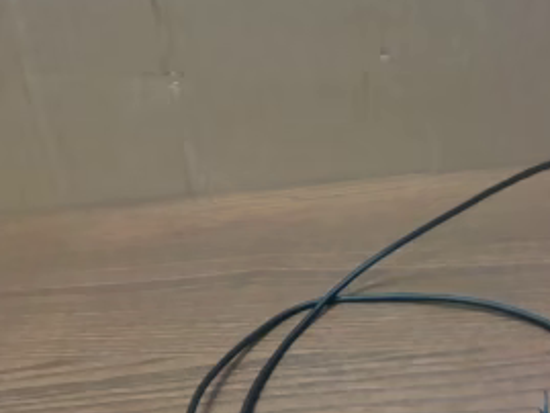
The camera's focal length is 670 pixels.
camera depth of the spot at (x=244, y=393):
0.391m
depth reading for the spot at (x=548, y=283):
0.451m
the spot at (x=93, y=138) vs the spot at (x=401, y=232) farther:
The spot at (x=93, y=138)
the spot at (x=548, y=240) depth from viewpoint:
0.497m
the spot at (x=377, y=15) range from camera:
0.575m
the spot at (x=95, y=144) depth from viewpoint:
0.652m
